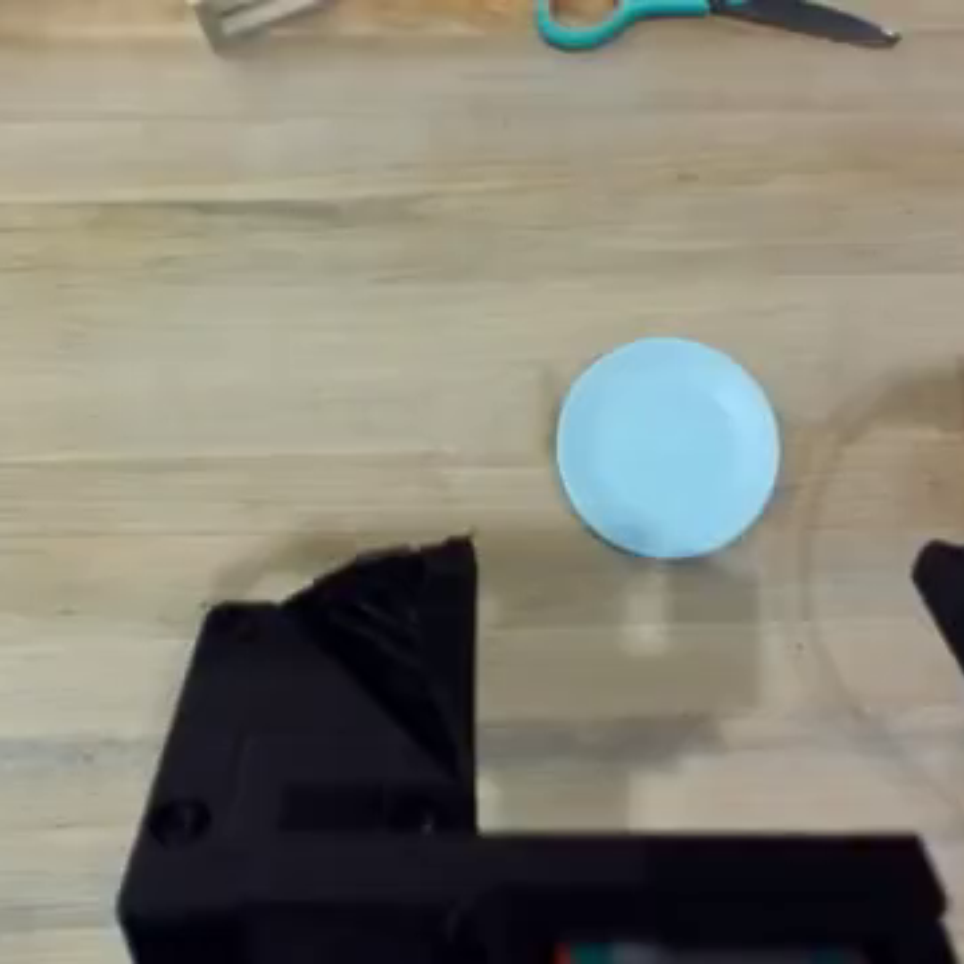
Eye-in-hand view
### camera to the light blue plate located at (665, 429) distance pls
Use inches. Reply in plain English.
From the lens, the light blue plate located at (665, 429) is about 19.9 inches away.

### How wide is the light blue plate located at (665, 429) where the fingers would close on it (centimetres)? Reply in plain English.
From the image, the width of the light blue plate located at (665, 429) is estimated at 11.3 centimetres.

